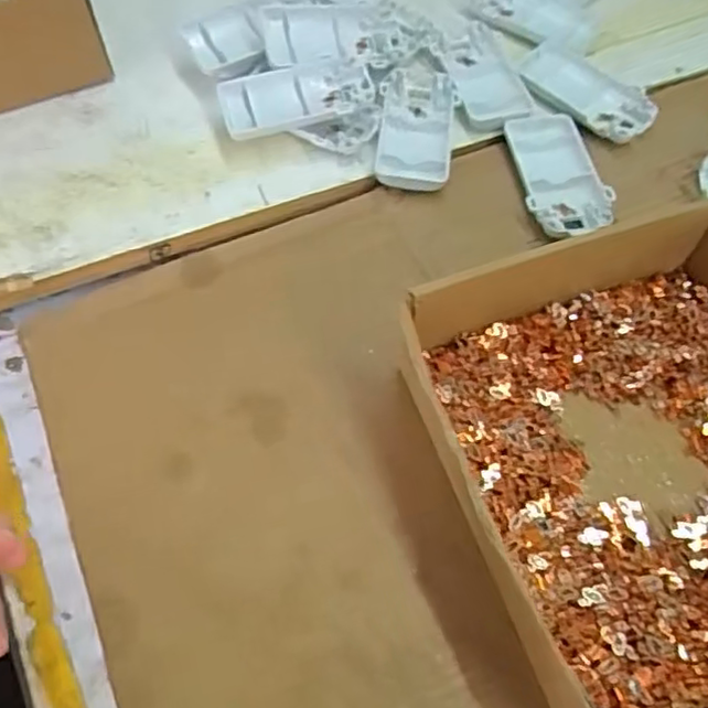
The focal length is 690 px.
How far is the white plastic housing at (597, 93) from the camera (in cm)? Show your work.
Edge pixels: (522, 59), (648, 129)
Physical size ≈ 9.8 cm
Size in pixels = √((648 - 522)² + (129 - 59)²) = 144 px
Depth = focal length × physical size / size in pixels = 690 × 9.8 / 144 = 47.0 cm
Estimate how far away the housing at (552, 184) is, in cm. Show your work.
Edge pixels: (542, 113), (580, 235)
Physical size ≈ 8.0 cm
Size in pixels = √((580 - 542)² + (235 - 113)²) = 128 px
Depth = focal length × physical size / size in pixels = 690 × 8.0 / 128 = 43.1 cm
